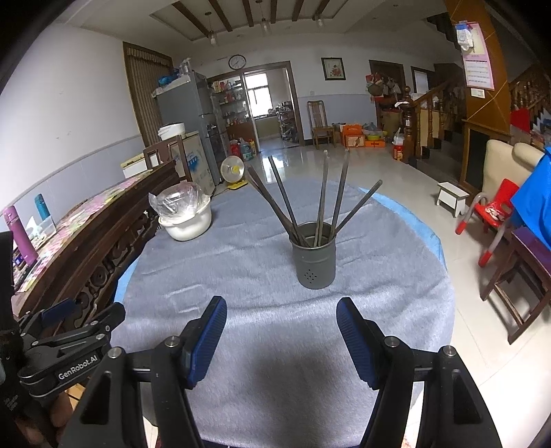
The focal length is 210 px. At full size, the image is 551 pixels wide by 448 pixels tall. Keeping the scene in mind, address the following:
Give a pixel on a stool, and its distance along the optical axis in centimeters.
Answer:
(453, 198), 129.8 centimeters

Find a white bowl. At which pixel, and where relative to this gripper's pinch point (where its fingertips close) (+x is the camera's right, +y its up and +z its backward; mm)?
(188,224), offset (-254, 91, -429)

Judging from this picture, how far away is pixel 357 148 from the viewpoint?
11.328 ft

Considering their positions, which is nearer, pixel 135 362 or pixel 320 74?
pixel 135 362

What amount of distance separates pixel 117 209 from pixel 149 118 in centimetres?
233.8

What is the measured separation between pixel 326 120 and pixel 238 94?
1897 mm

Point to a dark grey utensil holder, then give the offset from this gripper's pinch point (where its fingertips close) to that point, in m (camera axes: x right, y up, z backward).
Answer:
(317, 256), offset (0.060, 0.016, -0.197)

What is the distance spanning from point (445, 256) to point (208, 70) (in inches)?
187.10

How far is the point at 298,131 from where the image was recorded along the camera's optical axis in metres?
3.98

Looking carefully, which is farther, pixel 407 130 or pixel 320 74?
pixel 320 74

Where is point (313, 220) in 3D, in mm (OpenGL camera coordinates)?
(96, 63, -560)

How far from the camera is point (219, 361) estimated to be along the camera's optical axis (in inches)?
11.11

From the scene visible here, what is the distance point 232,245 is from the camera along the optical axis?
53.6cm

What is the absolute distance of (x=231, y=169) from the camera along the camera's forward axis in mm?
2449

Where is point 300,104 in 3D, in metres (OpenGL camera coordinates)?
(0.464, 2.812, -3.627)

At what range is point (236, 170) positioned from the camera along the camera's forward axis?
2471mm

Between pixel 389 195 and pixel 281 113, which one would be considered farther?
pixel 281 113

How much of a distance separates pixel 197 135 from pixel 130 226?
2.04 metres

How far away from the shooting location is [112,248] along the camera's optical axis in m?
0.49

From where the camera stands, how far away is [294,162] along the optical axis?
10.542 ft
